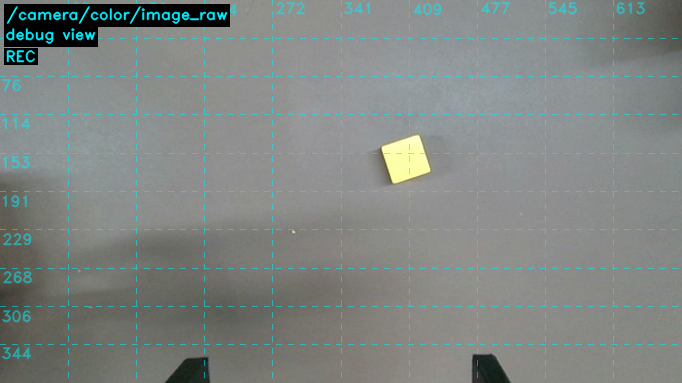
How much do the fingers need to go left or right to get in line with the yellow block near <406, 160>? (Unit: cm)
right by 5.9

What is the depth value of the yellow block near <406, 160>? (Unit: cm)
55.2

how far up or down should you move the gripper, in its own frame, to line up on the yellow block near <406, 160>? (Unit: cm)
up by 6.5

